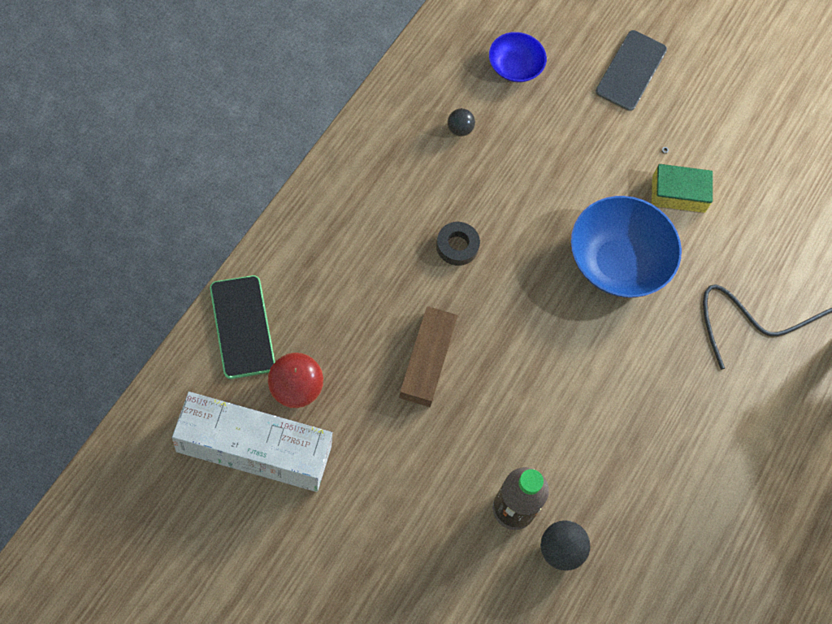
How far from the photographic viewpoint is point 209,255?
280.5 cm

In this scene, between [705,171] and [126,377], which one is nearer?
[705,171]

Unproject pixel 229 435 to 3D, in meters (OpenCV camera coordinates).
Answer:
(-0.248, 0.165, 1.682)

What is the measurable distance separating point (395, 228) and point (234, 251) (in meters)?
0.242

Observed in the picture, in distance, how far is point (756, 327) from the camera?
6.178 feet

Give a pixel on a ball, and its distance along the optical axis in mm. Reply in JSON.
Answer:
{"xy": [565, 545], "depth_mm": 1667}

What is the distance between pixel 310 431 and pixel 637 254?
1.897 feet

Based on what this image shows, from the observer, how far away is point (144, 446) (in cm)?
173.7

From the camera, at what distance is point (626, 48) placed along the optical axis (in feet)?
6.740

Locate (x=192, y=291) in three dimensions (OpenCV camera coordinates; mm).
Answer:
(-487, -45, 2768)

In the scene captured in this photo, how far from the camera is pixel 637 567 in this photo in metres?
1.731

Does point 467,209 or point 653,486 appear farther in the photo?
point 467,209

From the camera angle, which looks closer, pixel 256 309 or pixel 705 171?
pixel 256 309

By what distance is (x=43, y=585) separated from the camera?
1653 mm

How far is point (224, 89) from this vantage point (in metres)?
2.973

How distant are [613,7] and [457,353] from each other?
676 mm

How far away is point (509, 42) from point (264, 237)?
0.518 m

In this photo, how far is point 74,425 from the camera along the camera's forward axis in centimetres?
262.8
